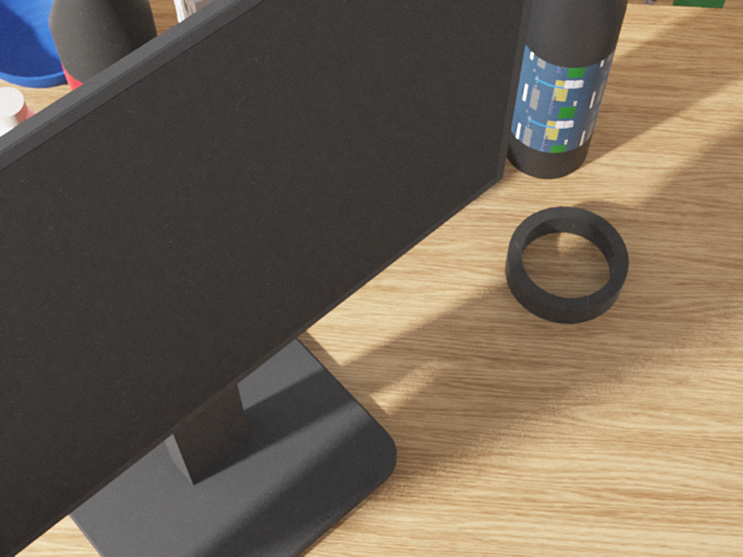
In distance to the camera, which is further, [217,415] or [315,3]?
[217,415]

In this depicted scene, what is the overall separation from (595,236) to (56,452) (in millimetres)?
500

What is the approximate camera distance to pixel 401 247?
2.684 ft

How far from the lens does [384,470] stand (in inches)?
34.86

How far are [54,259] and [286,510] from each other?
15.17 inches

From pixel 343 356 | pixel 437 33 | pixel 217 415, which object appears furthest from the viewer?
pixel 343 356

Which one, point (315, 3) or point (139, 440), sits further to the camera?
point (139, 440)

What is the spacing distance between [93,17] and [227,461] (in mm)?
340

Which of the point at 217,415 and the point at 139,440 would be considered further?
the point at 217,415

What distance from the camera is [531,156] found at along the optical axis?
1.003m

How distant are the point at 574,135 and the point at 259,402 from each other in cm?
33.8

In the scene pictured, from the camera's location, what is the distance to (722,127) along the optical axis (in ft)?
3.457

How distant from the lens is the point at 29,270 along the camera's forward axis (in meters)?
0.533

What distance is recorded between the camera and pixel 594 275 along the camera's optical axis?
3.213 ft

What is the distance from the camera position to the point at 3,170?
0.473 m

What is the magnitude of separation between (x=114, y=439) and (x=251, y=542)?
0.188m

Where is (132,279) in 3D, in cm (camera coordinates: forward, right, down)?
(59.9, -12.2, 0.1)

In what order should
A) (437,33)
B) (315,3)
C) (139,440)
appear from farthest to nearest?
(139,440) > (437,33) > (315,3)

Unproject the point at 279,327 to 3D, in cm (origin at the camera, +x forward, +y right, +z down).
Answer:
(76.7, -6.0, 3.2)

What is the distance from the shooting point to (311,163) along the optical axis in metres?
0.647

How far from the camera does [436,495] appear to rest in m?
0.886

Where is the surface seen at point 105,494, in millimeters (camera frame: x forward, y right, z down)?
(876, -198, 161)

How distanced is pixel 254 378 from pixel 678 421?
0.331 m
